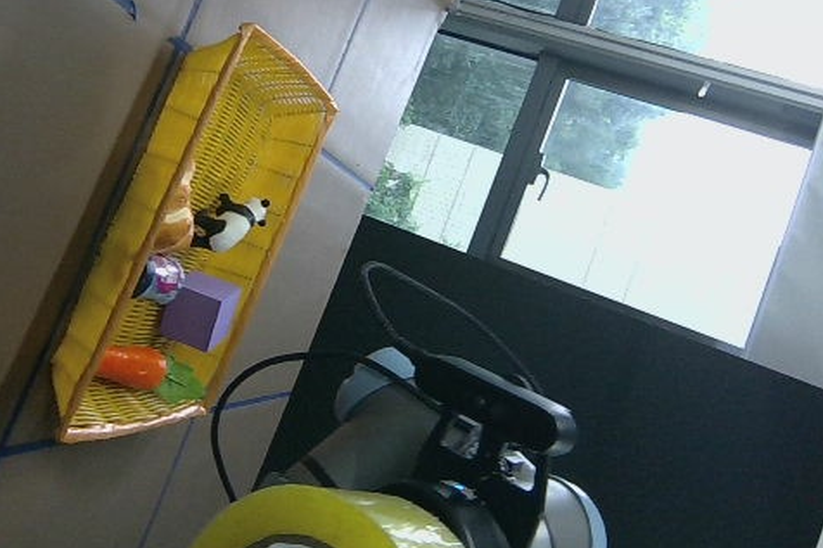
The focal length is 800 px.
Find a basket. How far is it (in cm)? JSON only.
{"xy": [248, 116], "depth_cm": 91.3}
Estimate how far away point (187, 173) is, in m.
0.763
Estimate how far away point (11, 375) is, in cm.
68.9
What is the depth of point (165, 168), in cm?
72.2
